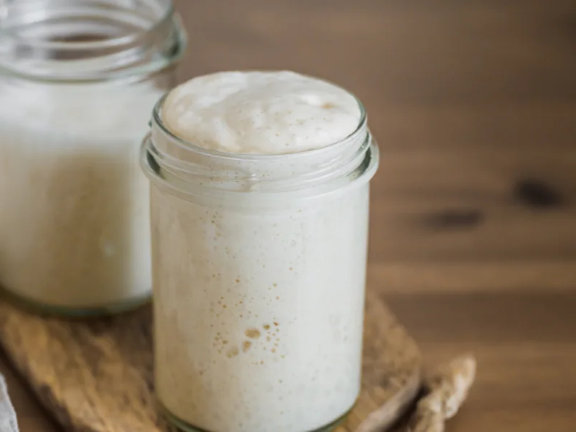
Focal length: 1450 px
Operator: Tell me how far into the scene the spot at (96, 218) sits, measured from the camera.
Robot: 62.5 cm.
Operator: From this vantage point, how far off is the spot at (55, 280)?
Robot: 64.0 cm.
Operator: Which is the closer of the two, the jar neck threads at (257, 168) or the spot at (553, 336)?
Robot: The jar neck threads at (257, 168).
Operator: Now find how far the jar neck threads at (257, 168) is from the spot at (158, 79).
Robot: 12.5 cm.
Operator: Need depth of the spot at (158, 79) from the camera.
Robot: 63.3 cm.
Operator: how far the spot at (55, 280) from the spot at (96, 218)
Robot: 3.7 cm.
